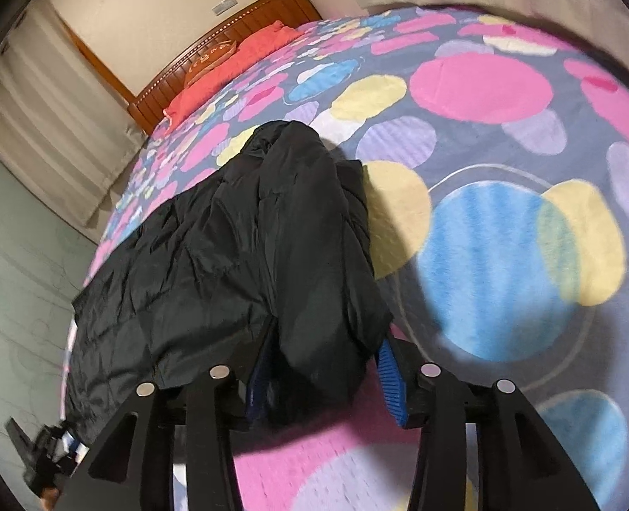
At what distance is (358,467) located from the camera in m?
0.10

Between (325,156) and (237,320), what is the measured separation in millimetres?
115

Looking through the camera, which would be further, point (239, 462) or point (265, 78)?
point (265, 78)

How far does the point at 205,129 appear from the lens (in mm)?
611

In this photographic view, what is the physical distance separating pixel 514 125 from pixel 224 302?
0.25 metres

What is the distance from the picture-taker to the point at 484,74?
0.598 ft

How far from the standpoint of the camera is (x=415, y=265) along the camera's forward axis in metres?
0.14

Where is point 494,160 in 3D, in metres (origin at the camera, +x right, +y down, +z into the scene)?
(0.124, -0.067, 0.140)

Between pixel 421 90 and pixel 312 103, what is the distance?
168mm

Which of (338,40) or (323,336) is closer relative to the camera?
(323,336)

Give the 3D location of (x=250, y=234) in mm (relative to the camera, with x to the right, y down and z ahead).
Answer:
(-41, -14, 165)

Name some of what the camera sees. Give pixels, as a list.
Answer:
- wooden headboard (246, 19)

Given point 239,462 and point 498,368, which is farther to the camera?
point 239,462

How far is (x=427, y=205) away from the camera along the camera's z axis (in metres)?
0.16

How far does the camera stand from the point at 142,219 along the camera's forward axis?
0.50 metres

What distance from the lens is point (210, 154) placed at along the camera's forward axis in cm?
45.7

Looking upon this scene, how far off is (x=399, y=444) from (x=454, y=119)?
236 millimetres

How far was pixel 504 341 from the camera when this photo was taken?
0.316 ft
